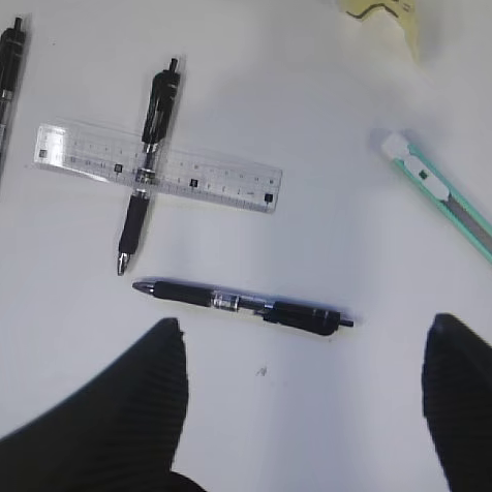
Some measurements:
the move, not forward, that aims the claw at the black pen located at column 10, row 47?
8 inches to the left, 2 inches up
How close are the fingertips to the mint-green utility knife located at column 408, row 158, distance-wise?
approximately 8 inches
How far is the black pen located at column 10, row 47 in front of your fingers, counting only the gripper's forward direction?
approximately 11 inches
